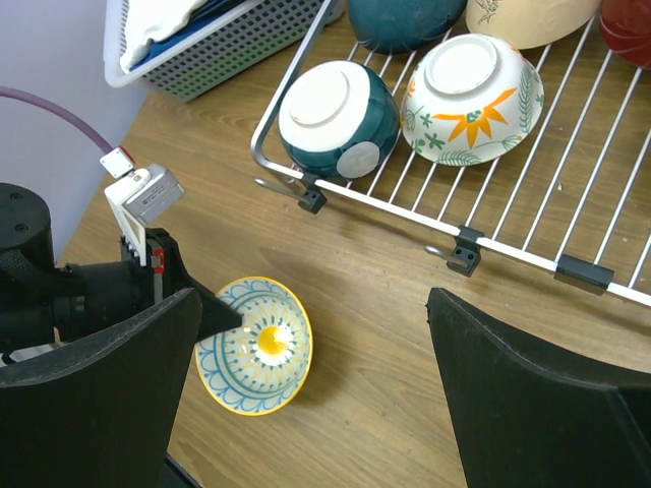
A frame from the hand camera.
[request] Seen from the wrist camera, is moving the floral bowl at pixel (254, 366) toward the dish rack at pixel (516, 205) a move to the right or to the left?
[A] left
[B] right
[reply] B
[request] Is the beige bowl at pixel (530, 24) on the right-hand or left-hand side of the floral bowl at pixel (254, 366) in this picture?
[A] left
[B] right
[reply] B
[request] For the dish rack at pixel (516, 205) to reach the floral bowl at pixel (254, 366), which vertical direction in the image does it need to move?
[A] down
[B] up
[reply] A
[request] Regarding the picture, is the dish rack at pixel (516, 205) down or up from the beige bowl at pixel (530, 24)?
[A] up
[B] down
[reply] B
